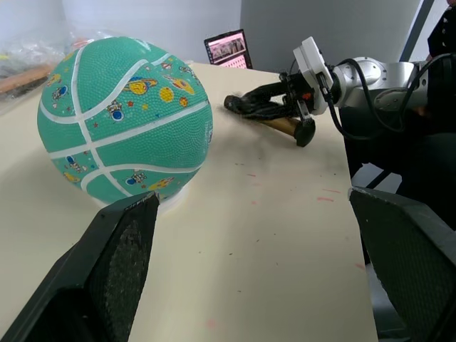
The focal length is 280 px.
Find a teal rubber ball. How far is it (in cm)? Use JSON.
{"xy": [125, 120], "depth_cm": 21.8}
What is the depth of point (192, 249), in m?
0.274
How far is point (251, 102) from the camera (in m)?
0.464
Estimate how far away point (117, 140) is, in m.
0.219
